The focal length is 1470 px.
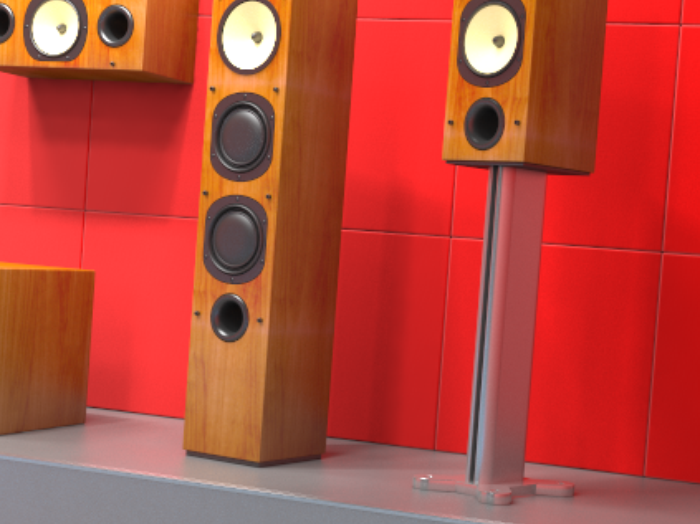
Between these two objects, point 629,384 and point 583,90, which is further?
point 629,384

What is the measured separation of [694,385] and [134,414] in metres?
1.42

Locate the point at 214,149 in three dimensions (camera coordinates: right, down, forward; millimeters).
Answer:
(-277, -231, 3071)

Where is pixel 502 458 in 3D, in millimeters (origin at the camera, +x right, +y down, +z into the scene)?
(297, 385, 2840)

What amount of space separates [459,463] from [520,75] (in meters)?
0.94

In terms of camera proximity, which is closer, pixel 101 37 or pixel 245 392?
pixel 245 392

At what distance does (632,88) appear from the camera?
10.6ft

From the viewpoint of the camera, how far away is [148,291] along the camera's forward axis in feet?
12.3

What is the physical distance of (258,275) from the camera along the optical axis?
9.84 ft

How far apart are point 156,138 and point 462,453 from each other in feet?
3.66

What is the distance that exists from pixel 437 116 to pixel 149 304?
89cm

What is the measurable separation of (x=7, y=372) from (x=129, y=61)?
2.59ft

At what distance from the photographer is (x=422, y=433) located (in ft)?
11.2

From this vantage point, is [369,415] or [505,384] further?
[369,415]

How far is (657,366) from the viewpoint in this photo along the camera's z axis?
125 inches

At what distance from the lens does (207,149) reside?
3.08 metres

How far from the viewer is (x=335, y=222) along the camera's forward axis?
10.3 feet

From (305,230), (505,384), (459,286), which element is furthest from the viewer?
(459,286)

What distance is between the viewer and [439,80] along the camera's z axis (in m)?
3.42

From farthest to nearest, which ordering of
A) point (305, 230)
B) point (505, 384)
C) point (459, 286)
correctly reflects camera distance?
point (459, 286) → point (305, 230) → point (505, 384)

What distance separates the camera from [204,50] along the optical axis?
3.68 m

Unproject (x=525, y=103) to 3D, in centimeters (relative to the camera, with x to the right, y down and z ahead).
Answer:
(33, -29, 272)

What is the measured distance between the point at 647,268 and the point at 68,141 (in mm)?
1548
